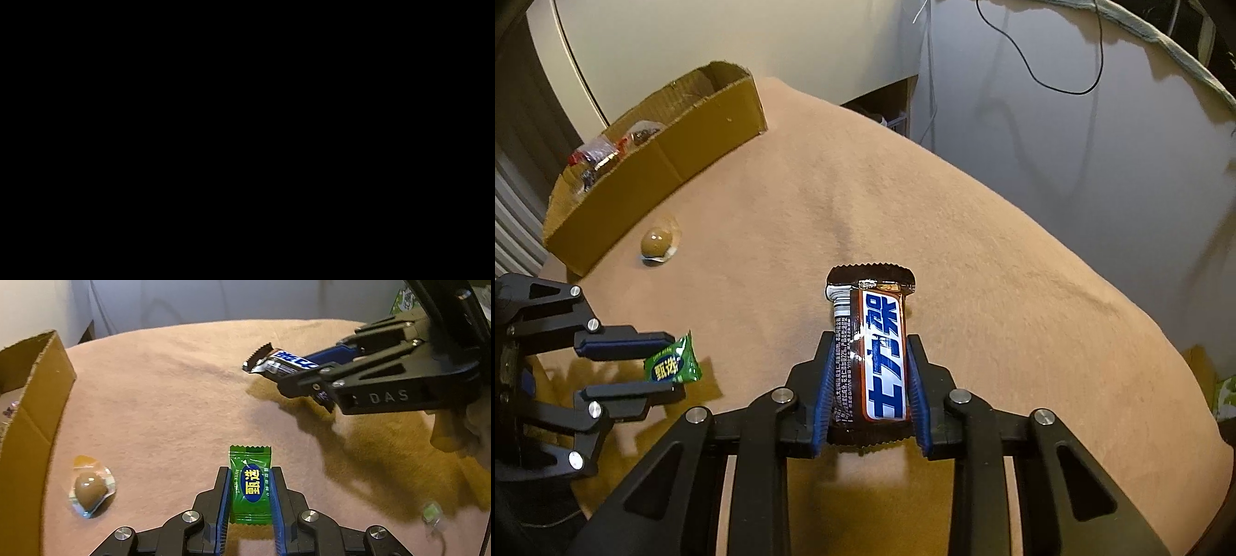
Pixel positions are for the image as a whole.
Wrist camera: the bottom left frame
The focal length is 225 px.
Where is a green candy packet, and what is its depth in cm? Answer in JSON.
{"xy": [250, 484], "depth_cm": 11.7}
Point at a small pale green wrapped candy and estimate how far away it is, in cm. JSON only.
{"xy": [431, 512], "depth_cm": 12.8}
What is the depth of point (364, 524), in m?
0.13
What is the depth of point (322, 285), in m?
0.65
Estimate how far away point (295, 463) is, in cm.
16.1
